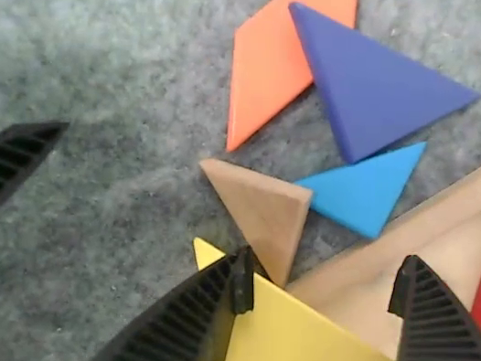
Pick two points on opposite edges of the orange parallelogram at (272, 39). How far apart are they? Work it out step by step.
Actual span: about 2.8 cm
Opposite edges: (252, 16), (311, 84)
Span in the image = sqrt((311 - 252)^2 + (84 - 16)^2) = 90 px
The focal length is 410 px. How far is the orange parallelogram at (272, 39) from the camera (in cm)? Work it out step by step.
Distance = focal length * actual span / span in the image = 410 * 2.8 / 90 = 12.8 cm
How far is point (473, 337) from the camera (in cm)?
8.8
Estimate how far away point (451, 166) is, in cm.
14.2
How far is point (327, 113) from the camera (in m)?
0.13
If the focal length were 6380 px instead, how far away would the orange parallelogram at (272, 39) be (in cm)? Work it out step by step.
Distance = focal length * actual span / span in the image = 6380 * 2.8 / 90 = 198.5 cm
